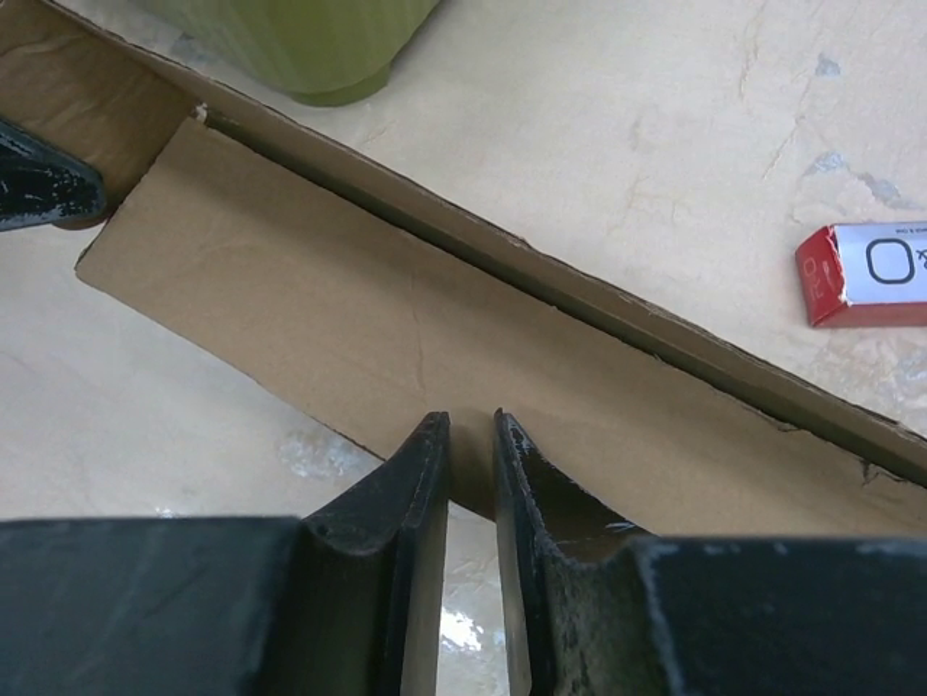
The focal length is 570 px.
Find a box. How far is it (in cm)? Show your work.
Position in the image: (863, 271)
Endpoints: (861, 225), (861, 325)
Span in the image = 325 - 225 = 100 px
Real span ~ 5.7 cm
Distance = focal length * real span / span in the image = 570 * 5.7 / 100 = 32.5 cm
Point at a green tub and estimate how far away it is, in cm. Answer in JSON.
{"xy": [326, 51], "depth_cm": 31.4}
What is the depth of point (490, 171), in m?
0.363
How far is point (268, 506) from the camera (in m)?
0.327
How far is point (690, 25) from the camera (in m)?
0.381
